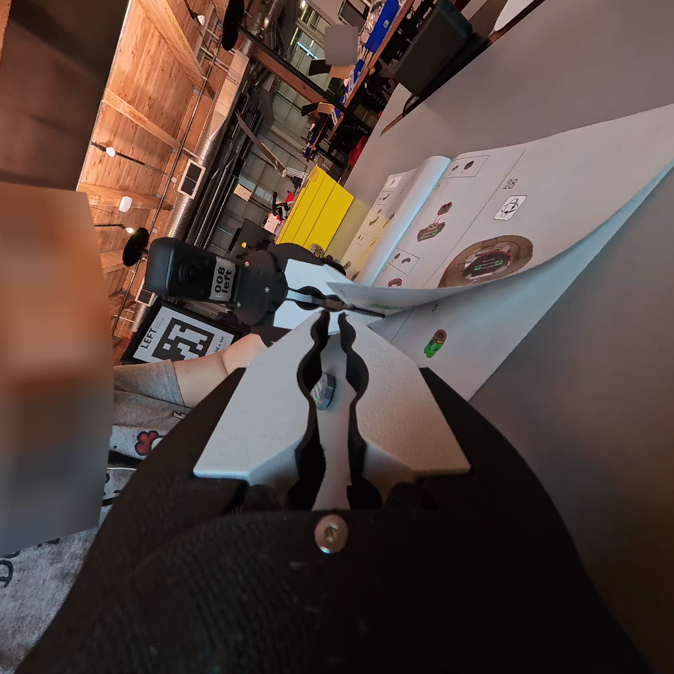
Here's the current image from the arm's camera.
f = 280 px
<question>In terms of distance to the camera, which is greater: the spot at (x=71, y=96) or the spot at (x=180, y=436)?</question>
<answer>the spot at (x=71, y=96)</answer>
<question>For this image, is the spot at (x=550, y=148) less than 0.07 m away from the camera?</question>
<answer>no</answer>
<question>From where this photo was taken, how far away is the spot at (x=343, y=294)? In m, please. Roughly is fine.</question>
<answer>approximately 0.20 m</answer>
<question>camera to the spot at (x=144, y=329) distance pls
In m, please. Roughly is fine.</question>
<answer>approximately 0.95 m</answer>
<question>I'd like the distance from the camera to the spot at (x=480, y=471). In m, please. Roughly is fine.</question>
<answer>approximately 0.06 m</answer>
